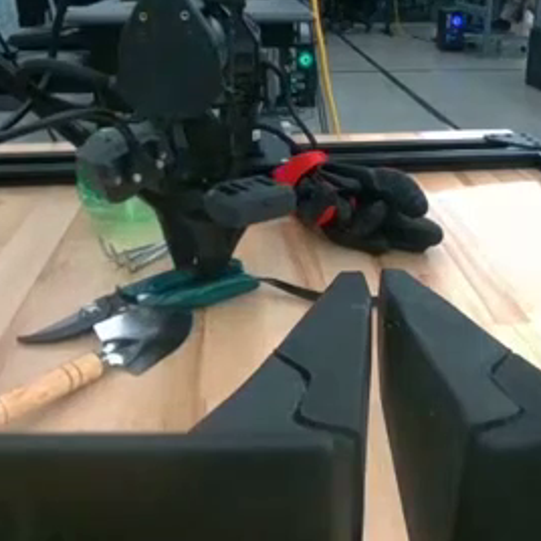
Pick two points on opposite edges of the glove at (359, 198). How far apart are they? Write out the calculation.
True size ≈ 7.2 cm
Opposite edges: (348, 247), (367, 169)
Size in pixels = √((367 - 348)² + (247 - 169)²) = 80 px
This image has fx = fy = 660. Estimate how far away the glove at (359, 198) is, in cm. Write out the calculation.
Depth = focal length × true size / size in pixels = 660 × 7.2 / 80 = 59.4 cm
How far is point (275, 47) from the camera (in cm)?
122.0
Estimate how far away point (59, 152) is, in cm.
79.4
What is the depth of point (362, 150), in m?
0.828
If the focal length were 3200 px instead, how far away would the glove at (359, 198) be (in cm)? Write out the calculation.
Depth = focal length × true size / size in pixels = 3200 × 7.2 / 80 = 288.0 cm
